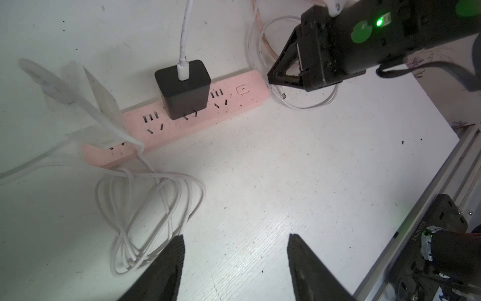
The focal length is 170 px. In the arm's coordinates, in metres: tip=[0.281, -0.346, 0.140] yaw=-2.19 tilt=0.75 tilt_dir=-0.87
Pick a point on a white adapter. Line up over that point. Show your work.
White adapter: pixel (104, 104)
Spot straight below the gripper: (214, 216)
Error right in the image ≈ -0.108 m
Error up in the image ≈ 0.098 m
Image right, in the arm's axes = (cos(yaw), sin(yaw)) = (cos(-2.19), sin(-2.19)) = (-0.580, -0.814)
Image up, in the arm's axes = (-sin(yaw), cos(yaw)) = (0.814, -0.580)
Move = error right × image right + error up × image up = -0.108 × (-0.580, -0.814) + 0.098 × (0.814, -0.580) = (0.142, 0.031) m
Target = tip + move = (0.281, -0.346) + (0.142, 0.031) = (0.423, -0.315) m
Length of the move = √(0.142² + 0.031²) = 0.145 m
Lined up already (within 0.02 m)? 0.145 ≥ 0.02, so no
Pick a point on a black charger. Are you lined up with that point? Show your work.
Black charger: pixel (182, 88)
Spot straight below the gripper: (214, 216)
Error right in the image ≈ -0.043 m
Error up in the image ≈ 0.115 m
Image right, in the arm's axes = (cos(yaw), sin(yaw)) = (cos(-2.19), sin(-2.19)) = (-0.580, -0.814)
Image up, in the arm's axes = (-sin(yaw), cos(yaw)) = (0.814, -0.580)
Move = error right × image right + error up × image up = -0.043 × (-0.580, -0.814) + 0.115 × (0.814, -0.580) = (0.119, -0.032) m
Target = tip + move = (0.281, -0.346) + (0.119, -0.032) = (0.400, -0.378) m
Length of the move = √(0.119² + (-0.032)²) = 0.123 m
Lined up (within 0.02 m)? 0.123 ≥ 0.02, so no
